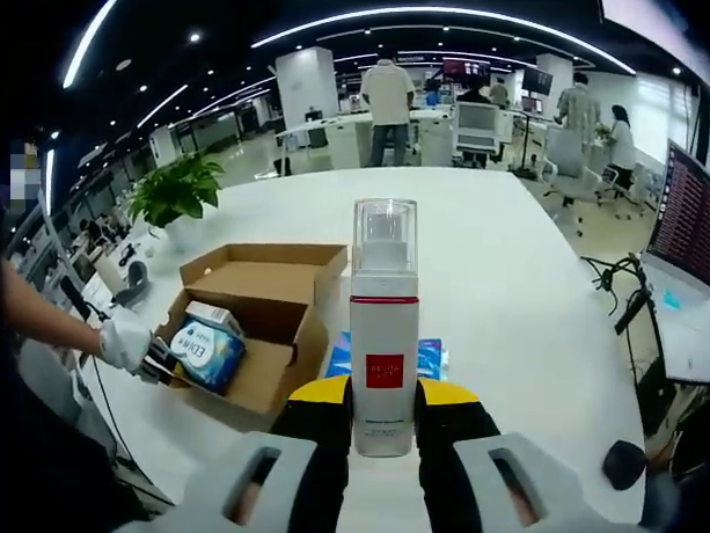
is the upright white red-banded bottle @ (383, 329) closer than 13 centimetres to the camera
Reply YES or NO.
YES
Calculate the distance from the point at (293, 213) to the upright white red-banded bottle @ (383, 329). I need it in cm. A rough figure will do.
71 centimetres
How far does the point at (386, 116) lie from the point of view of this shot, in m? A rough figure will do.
2.23 metres
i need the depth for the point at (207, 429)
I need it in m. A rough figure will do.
0.26 metres
